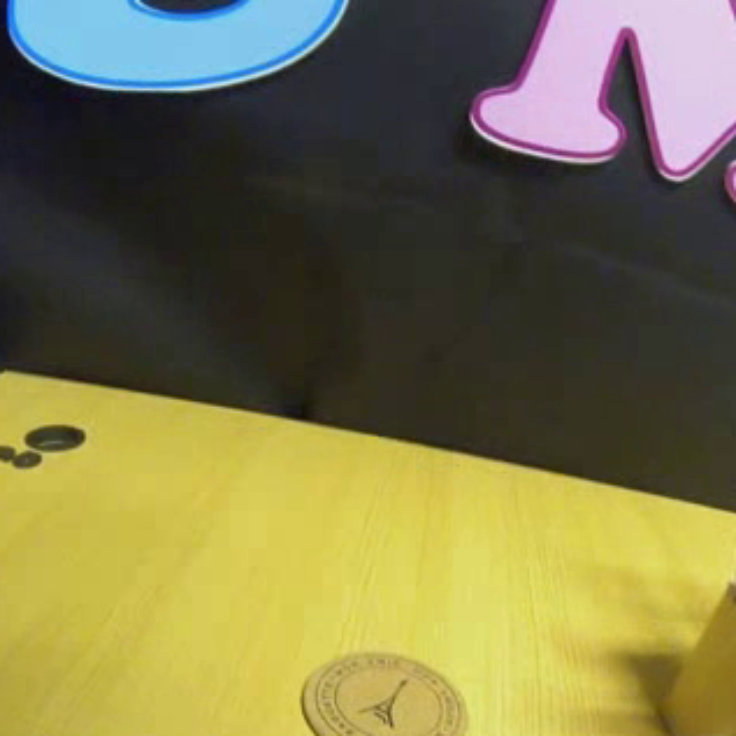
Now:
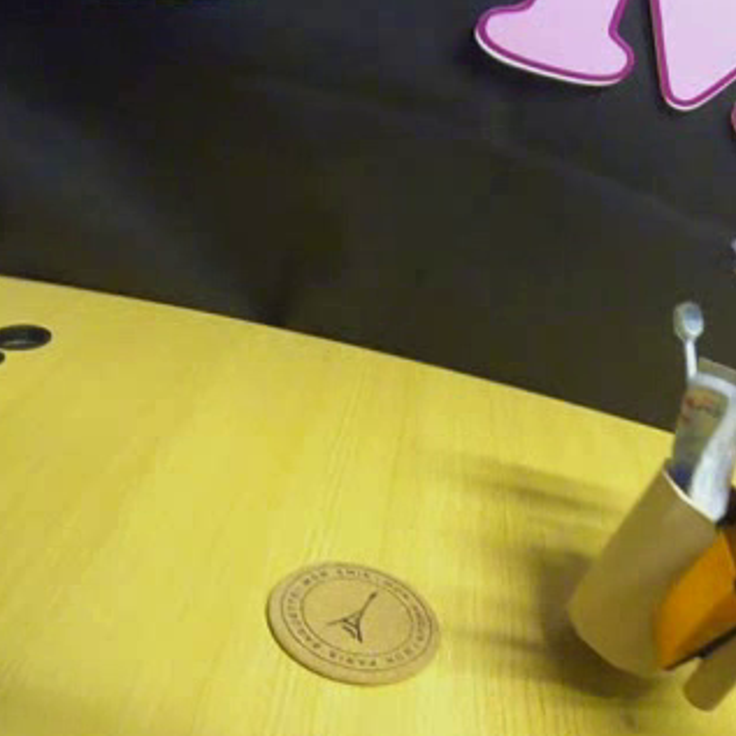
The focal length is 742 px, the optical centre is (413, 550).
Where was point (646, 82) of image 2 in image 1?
[639, 155]
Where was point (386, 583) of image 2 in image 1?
[416, 671]
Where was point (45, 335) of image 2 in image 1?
[79, 435]
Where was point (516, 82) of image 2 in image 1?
[514, 165]
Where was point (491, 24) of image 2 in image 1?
[484, 107]
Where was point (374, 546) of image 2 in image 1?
[404, 635]
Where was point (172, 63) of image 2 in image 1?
[184, 164]
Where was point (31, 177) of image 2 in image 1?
[56, 278]
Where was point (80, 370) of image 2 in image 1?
[114, 469]
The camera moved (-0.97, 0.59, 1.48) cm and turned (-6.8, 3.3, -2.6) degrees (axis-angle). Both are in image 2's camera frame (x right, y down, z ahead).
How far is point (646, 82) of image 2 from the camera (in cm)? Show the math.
Match in image 1: (639, 155)
Lens distortion: too large to triangulate
Estimated depth: about 43.6 cm
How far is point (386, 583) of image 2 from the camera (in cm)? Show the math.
Match in image 1: (416, 671)
Lens distortion: too large to triangulate
Estimated depth: about 40.9 cm
